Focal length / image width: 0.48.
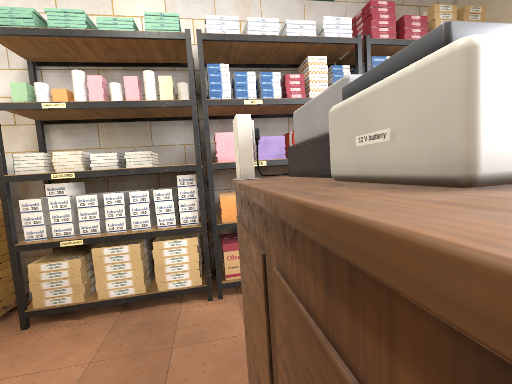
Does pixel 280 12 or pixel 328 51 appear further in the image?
pixel 280 12

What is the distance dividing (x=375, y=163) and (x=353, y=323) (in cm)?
21.3

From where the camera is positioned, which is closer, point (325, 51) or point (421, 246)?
point (421, 246)

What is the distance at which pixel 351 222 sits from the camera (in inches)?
5.57

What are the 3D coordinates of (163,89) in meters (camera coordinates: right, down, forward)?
(-0.649, -0.719, 1.786)

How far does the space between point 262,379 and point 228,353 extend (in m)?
0.825

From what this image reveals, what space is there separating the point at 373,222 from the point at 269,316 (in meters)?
0.411

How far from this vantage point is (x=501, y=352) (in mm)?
71

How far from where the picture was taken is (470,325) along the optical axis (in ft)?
0.259

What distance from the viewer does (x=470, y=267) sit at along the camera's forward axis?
0.077 metres

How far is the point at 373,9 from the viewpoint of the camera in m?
1.937

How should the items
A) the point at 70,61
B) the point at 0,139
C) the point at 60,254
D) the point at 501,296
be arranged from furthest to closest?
the point at 70,61, the point at 60,254, the point at 0,139, the point at 501,296

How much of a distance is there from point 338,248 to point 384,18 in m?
2.441

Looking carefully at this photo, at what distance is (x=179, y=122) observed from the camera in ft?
6.998

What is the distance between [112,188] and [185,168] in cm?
78.5

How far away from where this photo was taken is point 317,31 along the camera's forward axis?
1949 mm

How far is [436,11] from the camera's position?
2.032m

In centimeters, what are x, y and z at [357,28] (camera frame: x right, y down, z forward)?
(84.2, -135.6, 211.1)

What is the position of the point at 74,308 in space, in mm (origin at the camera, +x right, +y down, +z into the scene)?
(-1182, 759, 1657)

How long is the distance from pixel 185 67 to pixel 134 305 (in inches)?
74.43

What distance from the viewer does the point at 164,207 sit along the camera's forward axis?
177.6 cm

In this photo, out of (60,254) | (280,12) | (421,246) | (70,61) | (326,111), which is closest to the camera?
(421,246)

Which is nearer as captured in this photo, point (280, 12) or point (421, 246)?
point (421, 246)
